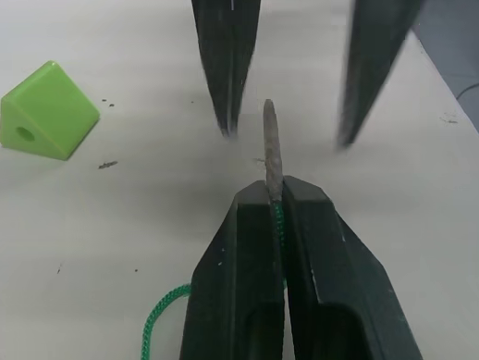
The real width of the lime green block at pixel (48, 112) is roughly 0.04 metres.
